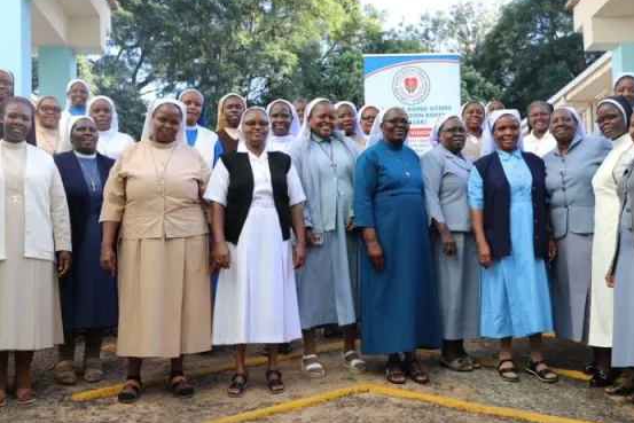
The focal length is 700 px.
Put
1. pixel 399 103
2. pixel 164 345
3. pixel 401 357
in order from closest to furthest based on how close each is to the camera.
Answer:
pixel 164 345 → pixel 401 357 → pixel 399 103

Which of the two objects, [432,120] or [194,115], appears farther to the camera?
[432,120]

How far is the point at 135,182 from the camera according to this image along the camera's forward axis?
15.5 ft

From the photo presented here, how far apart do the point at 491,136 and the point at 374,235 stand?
1331 millimetres

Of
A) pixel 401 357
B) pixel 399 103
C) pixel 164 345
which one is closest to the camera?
pixel 164 345

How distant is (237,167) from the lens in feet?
16.2

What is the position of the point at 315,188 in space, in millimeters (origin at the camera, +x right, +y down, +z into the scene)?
(-9, -178, 5411)

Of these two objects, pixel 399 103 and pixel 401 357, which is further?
pixel 399 103

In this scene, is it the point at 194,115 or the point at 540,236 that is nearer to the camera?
the point at 540,236

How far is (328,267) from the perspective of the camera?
536 centimetres

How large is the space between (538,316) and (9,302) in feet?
12.3

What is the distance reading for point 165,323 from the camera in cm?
470

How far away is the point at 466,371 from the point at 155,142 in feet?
9.66

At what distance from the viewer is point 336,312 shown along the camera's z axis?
5335 millimetres

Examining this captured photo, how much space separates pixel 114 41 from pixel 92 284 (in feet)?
66.5

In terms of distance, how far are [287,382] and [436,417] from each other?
1239mm

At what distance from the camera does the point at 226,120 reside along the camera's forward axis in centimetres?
654

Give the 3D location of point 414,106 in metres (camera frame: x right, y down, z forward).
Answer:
(1.21, -1.30, 8.60)

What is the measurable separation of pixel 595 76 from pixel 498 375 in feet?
40.8

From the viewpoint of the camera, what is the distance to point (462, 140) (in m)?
5.53

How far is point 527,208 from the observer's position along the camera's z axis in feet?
17.5

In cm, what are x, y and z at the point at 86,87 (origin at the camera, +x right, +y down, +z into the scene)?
(-229, -123, 694)

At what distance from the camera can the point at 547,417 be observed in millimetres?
4432
